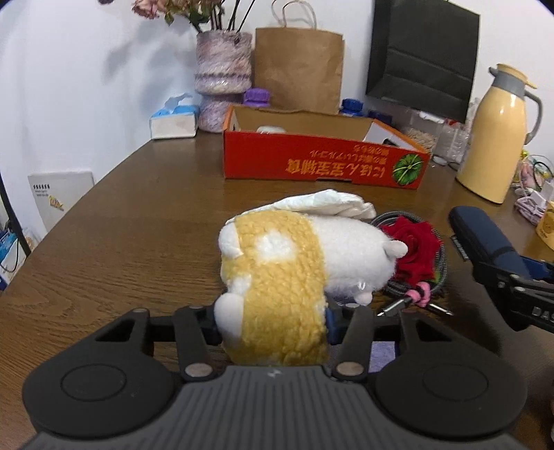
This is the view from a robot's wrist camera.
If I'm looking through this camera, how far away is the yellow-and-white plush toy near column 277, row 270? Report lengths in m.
0.118 m

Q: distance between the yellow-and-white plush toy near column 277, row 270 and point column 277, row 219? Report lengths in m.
0.032 m

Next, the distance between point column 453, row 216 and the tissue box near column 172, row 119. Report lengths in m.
0.525 m

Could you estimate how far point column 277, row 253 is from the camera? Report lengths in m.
0.125 m

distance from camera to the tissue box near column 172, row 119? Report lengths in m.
0.481 m

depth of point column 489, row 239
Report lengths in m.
0.170 m

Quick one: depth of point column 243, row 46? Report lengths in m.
0.441 m

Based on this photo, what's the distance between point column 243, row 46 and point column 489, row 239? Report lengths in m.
0.543 m

